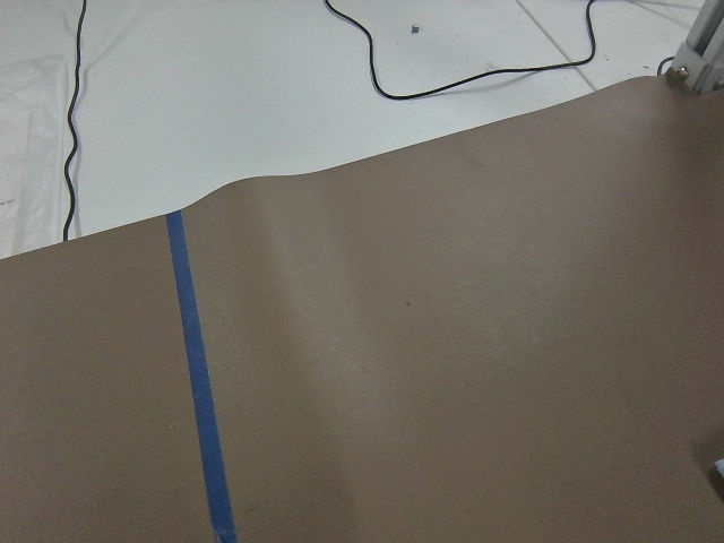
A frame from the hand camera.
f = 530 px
How far does point (22,360) sit from point (93,200), in inches? Round it.
=> 10 inches
Compute the depth of point (22,360) in camera coordinates. (in inches) Round it.
=> 12 inches
farther from camera: point (473,264) or point (93,200)?
=> Point (93,200)
Tell me if point (260,220) is nearer to the camera than 8 inches. (Y/N)
=> N
How far is point (260,220) located from point (473,264), in inches? Round it.
=> 5 inches
Which is closer to the camera if you compare point (304,509) and point (121,182)?
=> Point (304,509)
Find the distance between point (121,182) and point (242,104). (in inches) Round it.
=> 6 inches
